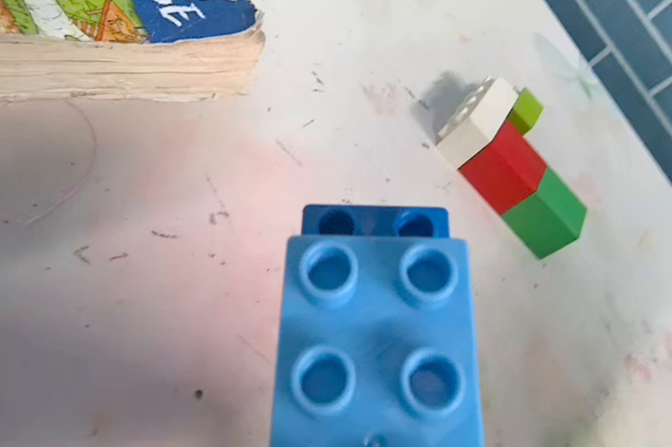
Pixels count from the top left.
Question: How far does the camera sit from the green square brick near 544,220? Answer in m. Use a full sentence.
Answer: Looking through the camera, the green square brick near 544,220 is about 0.34 m away.

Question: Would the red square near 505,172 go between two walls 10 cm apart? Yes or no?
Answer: yes

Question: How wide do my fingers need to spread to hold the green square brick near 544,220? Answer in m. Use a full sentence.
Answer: A grasp on the green square brick near 544,220 requires a jaw opening of about 0.04 m.

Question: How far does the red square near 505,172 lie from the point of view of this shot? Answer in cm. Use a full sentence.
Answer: From the lens, the red square near 505,172 is about 34 cm away.

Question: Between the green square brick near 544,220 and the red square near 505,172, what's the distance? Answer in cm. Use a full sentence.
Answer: The red square near 505,172 lies at a distance from the green square brick near 544,220 of about 4 cm.

